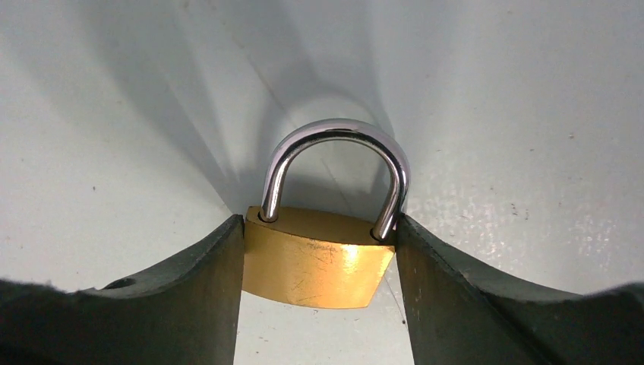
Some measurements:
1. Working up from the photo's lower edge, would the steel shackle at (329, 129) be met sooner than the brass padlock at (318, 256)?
no
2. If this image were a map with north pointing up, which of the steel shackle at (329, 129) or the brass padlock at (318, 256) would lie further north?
the steel shackle
